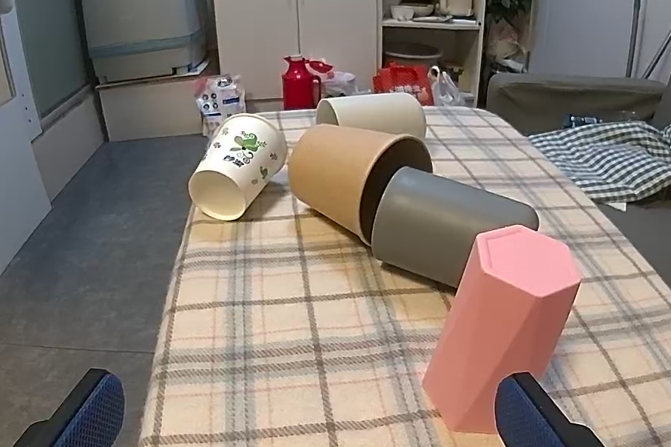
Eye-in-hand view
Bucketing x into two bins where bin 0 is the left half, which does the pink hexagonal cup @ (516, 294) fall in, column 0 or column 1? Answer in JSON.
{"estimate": "column 1"}
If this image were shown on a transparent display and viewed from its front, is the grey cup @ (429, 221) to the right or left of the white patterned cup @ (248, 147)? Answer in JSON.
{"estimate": "right"}
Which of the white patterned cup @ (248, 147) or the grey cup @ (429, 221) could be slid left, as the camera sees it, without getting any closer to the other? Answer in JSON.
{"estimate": "the white patterned cup"}
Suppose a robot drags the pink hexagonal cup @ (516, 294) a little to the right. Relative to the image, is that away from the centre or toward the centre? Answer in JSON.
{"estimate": "away from the centre"}
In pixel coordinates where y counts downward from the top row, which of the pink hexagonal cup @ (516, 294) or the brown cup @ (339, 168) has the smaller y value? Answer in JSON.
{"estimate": "the brown cup"}
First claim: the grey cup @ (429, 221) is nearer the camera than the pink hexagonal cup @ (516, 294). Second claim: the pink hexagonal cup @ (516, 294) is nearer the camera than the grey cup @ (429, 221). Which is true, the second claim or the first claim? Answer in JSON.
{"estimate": "the second claim"}
